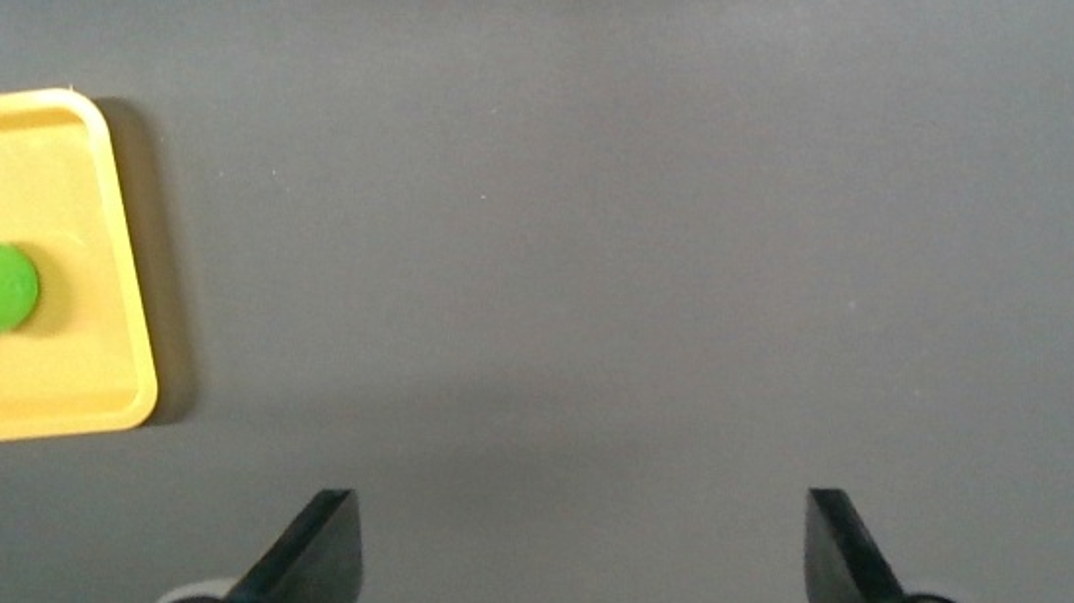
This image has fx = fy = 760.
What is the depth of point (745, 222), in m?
0.576
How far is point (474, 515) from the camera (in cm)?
62.4
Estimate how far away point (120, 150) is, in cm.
59.6
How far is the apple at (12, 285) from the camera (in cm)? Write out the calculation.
Real span ≈ 6.5 cm
Opposite edges: (12, 246), (12, 328)
Apparent span = 328 - 246 = 82 px
Depth = focal length · real span / apparent span = 760 · 6.5 / 82 = 60.2 cm
